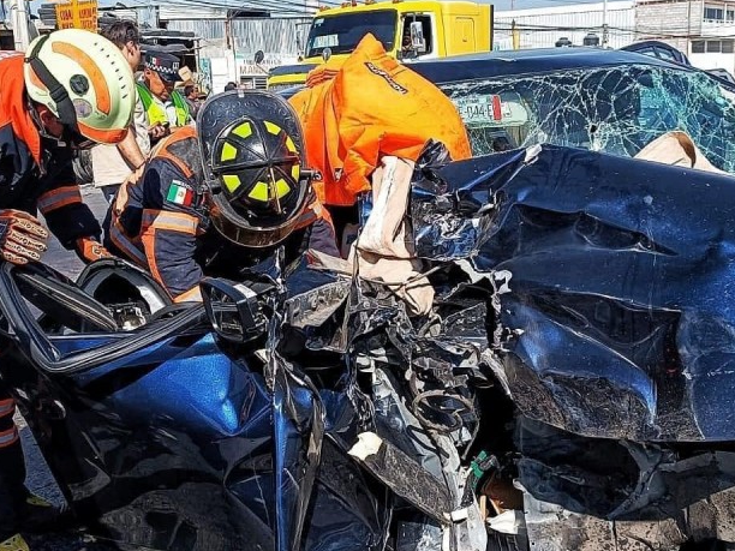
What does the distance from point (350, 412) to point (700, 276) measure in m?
0.92

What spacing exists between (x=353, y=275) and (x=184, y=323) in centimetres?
46

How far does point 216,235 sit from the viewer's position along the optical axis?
3.09 m

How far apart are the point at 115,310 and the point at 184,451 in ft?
2.56

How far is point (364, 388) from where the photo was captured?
2.38 meters

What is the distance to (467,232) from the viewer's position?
2.44 metres

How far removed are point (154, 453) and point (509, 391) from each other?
0.99m

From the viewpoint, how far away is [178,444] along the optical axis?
92.1 inches

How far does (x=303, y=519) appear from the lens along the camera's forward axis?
217 cm

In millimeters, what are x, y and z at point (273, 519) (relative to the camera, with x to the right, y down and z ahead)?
(-241, 625, 2264)

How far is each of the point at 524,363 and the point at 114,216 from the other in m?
2.06

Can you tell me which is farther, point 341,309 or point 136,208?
point 136,208

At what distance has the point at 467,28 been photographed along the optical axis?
1117 centimetres

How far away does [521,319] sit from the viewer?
2143 mm

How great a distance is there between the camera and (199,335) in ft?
7.72

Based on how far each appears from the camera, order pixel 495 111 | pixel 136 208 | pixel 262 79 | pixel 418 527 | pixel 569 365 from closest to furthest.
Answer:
pixel 569 365 → pixel 418 527 → pixel 136 208 → pixel 495 111 → pixel 262 79

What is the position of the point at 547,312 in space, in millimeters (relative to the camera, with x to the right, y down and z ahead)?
(430, 89, 2108)

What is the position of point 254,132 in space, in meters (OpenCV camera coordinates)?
(-0.36, -0.45, 2.83)

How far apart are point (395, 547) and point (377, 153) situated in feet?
4.21

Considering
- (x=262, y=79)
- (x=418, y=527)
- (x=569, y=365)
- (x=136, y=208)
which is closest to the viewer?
(x=569, y=365)

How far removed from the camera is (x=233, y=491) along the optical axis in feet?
7.57

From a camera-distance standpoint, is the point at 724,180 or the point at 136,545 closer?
the point at 724,180

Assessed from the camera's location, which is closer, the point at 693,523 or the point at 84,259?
the point at 693,523
